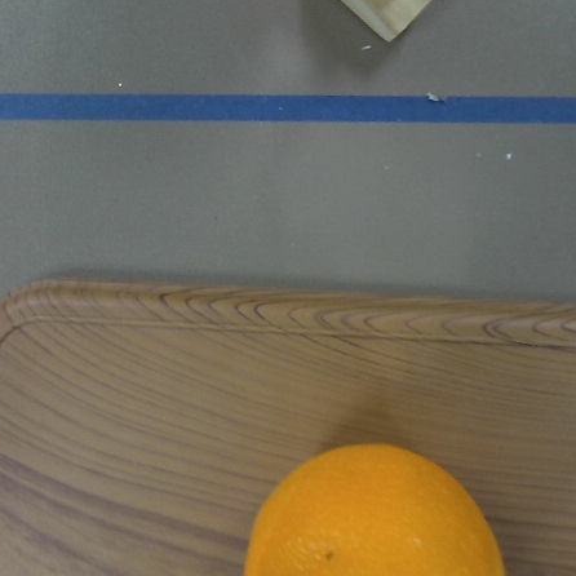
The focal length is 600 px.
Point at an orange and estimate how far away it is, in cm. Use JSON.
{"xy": [364, 510], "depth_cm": 15.8}
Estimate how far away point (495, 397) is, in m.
0.21
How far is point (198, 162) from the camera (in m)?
0.23
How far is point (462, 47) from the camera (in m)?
0.23
